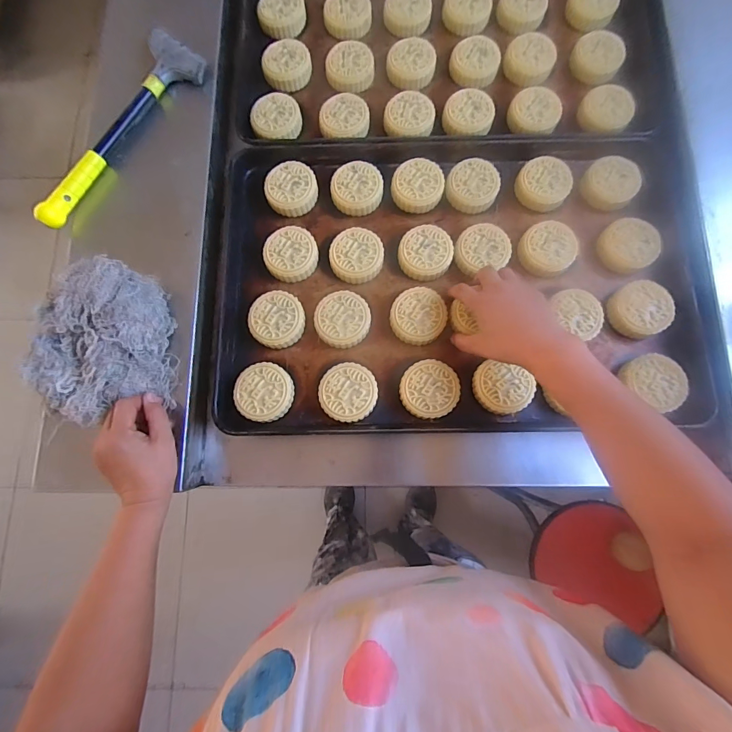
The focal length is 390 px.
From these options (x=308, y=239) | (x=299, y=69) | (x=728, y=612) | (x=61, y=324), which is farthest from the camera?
(x=299, y=69)

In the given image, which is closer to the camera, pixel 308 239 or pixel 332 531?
pixel 308 239

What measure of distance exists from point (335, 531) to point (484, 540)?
52.0 centimetres

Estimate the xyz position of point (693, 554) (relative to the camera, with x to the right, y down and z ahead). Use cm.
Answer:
(23.8, 13.7, 28.1)

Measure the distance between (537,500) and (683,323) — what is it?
0.579m

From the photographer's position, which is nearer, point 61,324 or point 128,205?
point 61,324

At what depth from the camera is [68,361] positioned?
1.409 feet

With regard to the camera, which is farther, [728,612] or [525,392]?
[525,392]

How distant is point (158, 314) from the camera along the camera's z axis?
0.467 m

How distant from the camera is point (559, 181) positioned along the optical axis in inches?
20.54

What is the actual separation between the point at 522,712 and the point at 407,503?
1056 millimetres

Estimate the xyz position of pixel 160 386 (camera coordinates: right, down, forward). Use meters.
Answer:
(-0.244, 0.025, 0.458)

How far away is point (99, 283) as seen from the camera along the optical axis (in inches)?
16.70

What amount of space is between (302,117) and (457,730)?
690 mm

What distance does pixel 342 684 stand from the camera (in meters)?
0.233

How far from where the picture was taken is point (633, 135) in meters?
0.529

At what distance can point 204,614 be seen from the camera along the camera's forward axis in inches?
51.08

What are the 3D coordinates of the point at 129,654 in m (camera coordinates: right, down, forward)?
(-0.190, 0.232, 0.310)

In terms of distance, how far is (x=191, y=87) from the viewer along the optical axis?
55.6cm

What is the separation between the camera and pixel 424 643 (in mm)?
257

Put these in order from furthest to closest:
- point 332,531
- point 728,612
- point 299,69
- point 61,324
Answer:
point 332,531 → point 299,69 → point 61,324 → point 728,612

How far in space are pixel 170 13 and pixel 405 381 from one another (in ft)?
2.421

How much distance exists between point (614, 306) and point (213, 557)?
142.0cm
